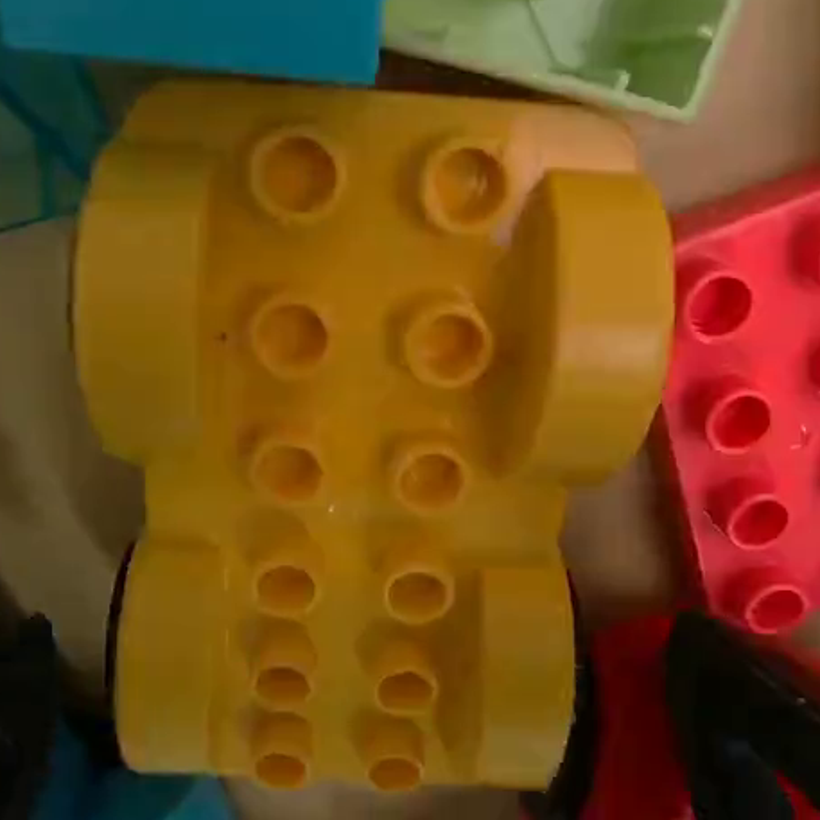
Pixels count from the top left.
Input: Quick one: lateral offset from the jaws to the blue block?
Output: Left: 14 mm.
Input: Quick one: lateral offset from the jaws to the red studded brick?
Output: Right: 58 mm.
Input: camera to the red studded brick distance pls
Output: Around 92 mm.
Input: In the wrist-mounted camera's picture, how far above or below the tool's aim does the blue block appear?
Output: Up: 76 mm.
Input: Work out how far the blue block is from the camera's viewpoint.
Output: Around 57 mm.
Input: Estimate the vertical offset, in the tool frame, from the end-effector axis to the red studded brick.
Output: Up: 32 mm.
